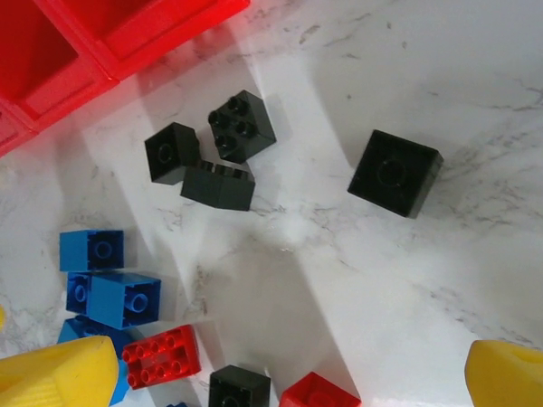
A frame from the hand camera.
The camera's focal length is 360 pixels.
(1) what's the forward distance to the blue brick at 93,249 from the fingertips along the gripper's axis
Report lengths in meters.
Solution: ~0.167 m
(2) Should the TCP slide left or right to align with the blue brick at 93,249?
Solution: left
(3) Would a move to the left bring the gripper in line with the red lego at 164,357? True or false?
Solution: true
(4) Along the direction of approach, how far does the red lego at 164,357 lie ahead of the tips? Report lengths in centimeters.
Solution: ~10.5 cm
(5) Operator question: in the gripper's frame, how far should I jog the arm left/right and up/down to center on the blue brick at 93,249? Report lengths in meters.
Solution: left: 0.153 m, then down: 0.062 m
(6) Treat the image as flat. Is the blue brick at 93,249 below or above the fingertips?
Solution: above
